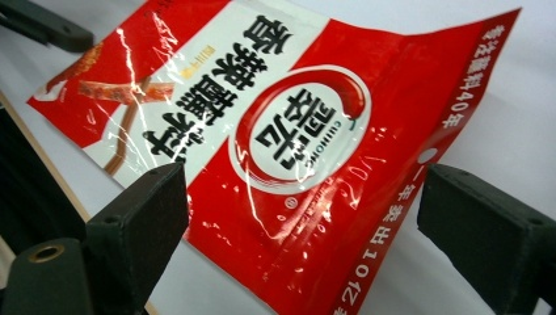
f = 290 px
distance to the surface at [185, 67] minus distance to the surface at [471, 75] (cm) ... 3
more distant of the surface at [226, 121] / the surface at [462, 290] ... surface at [226, 121]
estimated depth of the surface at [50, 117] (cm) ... 16
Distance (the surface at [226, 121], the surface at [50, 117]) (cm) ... 10
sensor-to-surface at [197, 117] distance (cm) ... 15
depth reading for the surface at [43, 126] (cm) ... 18
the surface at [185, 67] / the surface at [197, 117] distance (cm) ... 3
